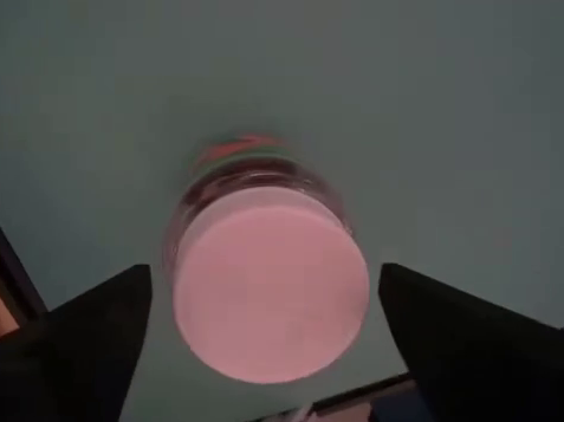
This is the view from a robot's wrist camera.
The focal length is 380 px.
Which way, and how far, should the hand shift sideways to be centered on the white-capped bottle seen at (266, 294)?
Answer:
Left: 2 millimetres
